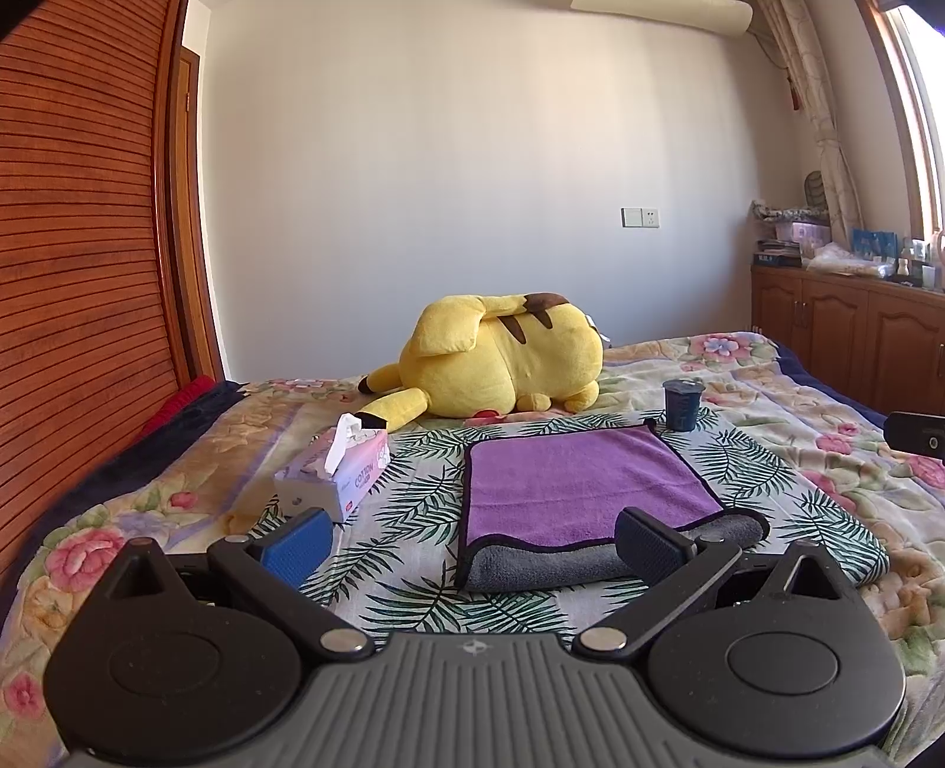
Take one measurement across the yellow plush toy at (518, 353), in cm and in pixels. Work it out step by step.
Actual size ≈ 46.0 cm
Endpoints: (382, 367), (602, 345)
Size in pixels = sqrt((602 - 382)^2 + (367 - 345)^2) = 221 px
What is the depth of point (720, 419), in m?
0.655
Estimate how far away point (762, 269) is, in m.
1.619
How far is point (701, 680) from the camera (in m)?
0.047
